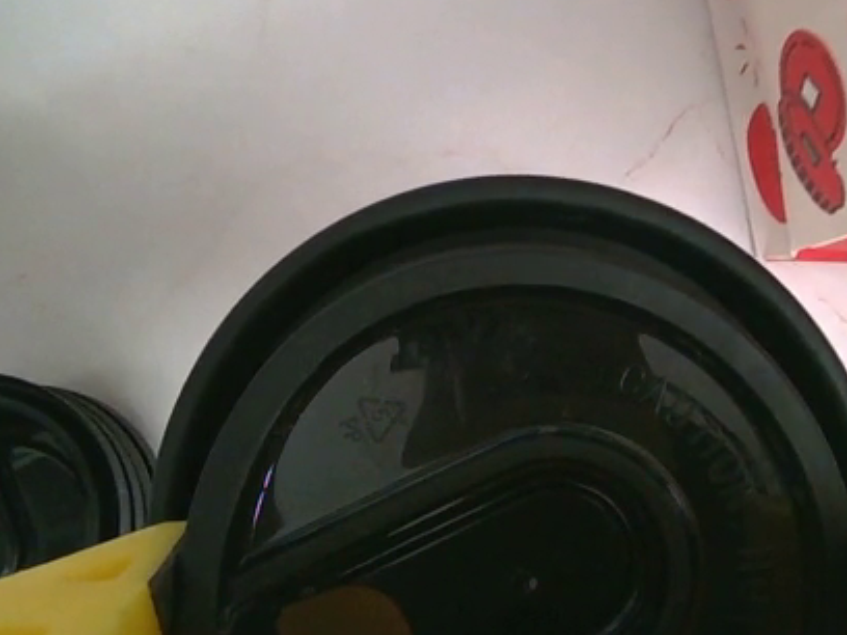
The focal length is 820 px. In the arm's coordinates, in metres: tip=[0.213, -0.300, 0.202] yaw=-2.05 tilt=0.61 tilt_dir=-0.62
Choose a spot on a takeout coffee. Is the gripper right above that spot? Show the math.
Takeout coffee: pixel (524, 476)
Where the gripper would land: (527, 568)
Error right in the image ≈ -0.001 m
Error up in the image ≈ 0.011 m
Image right, in the arm's axes = (cos(yaw), sin(yaw)) = (cos(-2.05), sin(-2.05)) = (-0.461, -0.887)
Image up, in the arm's axes = (-sin(yaw), cos(yaw)) = (0.887, -0.461)
Move = error right · image right + error up · image up = -0.001 · (-0.461, -0.887) + 0.011 · (0.887, -0.461) = (0.010, -0.004) m
Goal = tip + move = (0.213, -0.300) + (0.010, -0.004) = (0.223, -0.304) m
Distance to move = √(0.010² + (-0.004)²) = 0.011 m
Lined up (within 0.02 m)? 0.011 < 0.02, so yes
